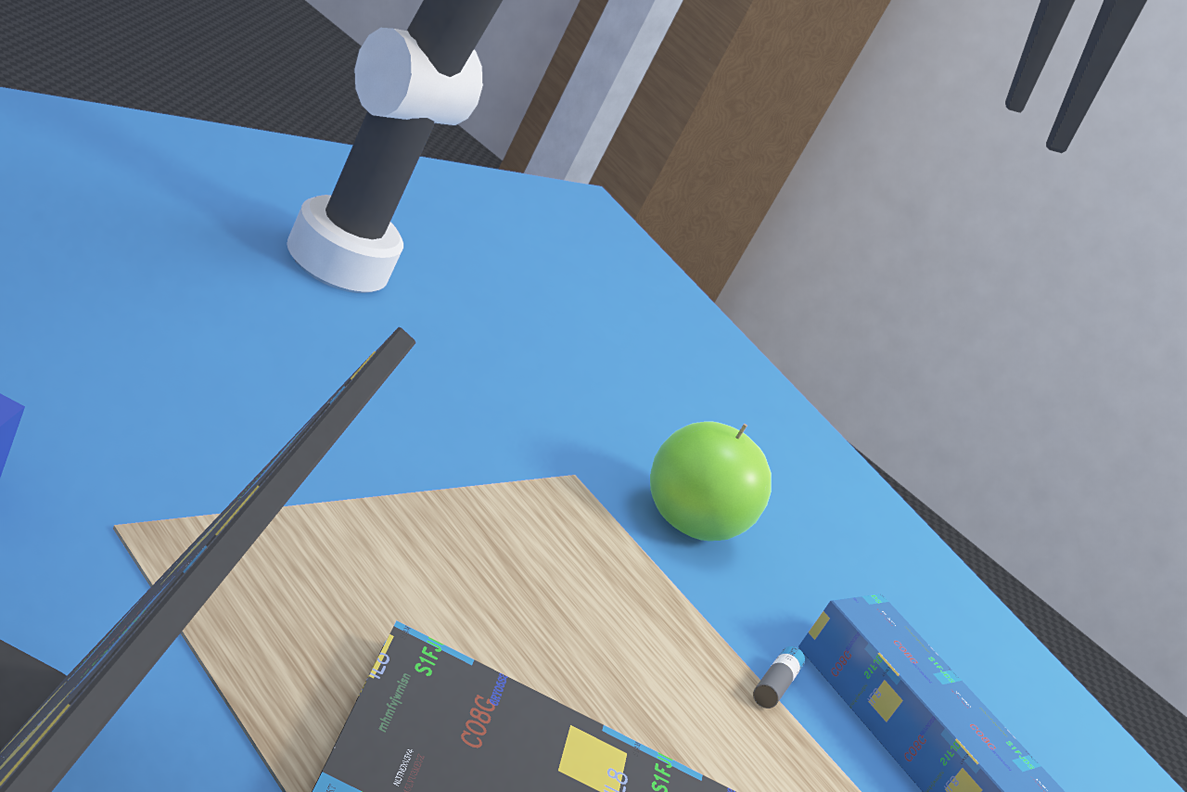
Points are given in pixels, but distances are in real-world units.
Tell me the distance between the point at (555, 530) and the point at (691, 492). Answer: 86 mm
Distance from the battery seen at (779, 677) to the point at (670, 471)? Answer: 146 mm
If I'm looking through this camera, how far away is the point at (775, 470)? Answer: 1062 mm
How far is the point at (871, 619) to the point at (775, 470)? Answer: 207 mm
What is the depth value of the battery seen at (779, 677)? Answer: 822 mm
is the camera less than 2000 mm away from the point at (691, 492)
Return a boolean. Answer: True
The point at (330, 228) is how far from the point at (266, 299)? Answer: 69 mm
